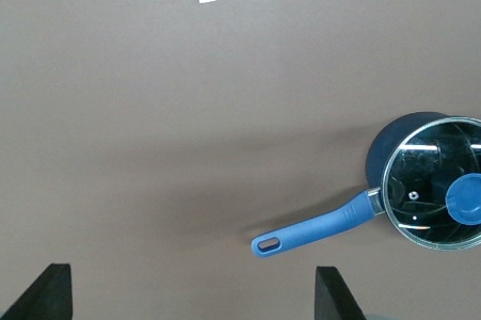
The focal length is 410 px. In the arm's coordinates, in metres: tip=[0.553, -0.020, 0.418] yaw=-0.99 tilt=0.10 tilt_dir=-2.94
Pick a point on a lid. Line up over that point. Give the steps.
Lid: pixel (450, 190)
Spot straight below the gripper: (225, 106)
Gap right in the picture ≈ 0.255 m
Gap up in the picture ≈ -0.078 m
Picture right, in the arm's axes = (cos(yaw), sin(yaw)) = (cos(-0.99), sin(-0.99)) = (0.549, -0.836)
Picture up, in the arm's axes = (-sin(yaw), cos(yaw)) = (0.836, 0.549)
Move = gap right * picture right + gap up * picture up = 0.255 * (0.549, -0.836) + (-0.078) * (0.836, 0.549) = (0.075, -0.256) m
Goal = tip + move = (0.553, -0.020) + (0.075, -0.256) = (0.628, -0.276) m
Distance to move = sqrt(0.075^2 + (-0.256)^2) = 0.267 m
Already lined up (within 0.02 m)? 0.267 >= 0.02, so no
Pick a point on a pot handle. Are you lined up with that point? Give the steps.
Pot handle: pixel (363, 208)
Spot straight below the gripper: (225, 106)
Gap right in the picture ≈ 0.173 m
Gap up in the picture ≈ -0.119 m
Picture right, in the arm's axes = (cos(yaw), sin(yaw)) = (cos(-0.99), sin(-0.99)) = (0.549, -0.836)
Picture up, in the arm's axes = (-sin(yaw), cos(yaw)) = (0.836, 0.549)
Move = gap right * picture right + gap up * picture up = 0.173 * (0.549, -0.836) + (-0.119) * (0.836, 0.549) = (-0.005, -0.210) m
Goal = tip + move = (0.553, -0.020) + (-0.005, -0.210) = (0.548, -0.230) m
Distance to move = sqrt((-0.005)^2 + (-0.210)^2) = 0.210 m
Lined up (within 0.02 m)? 0.210 >= 0.02, so no
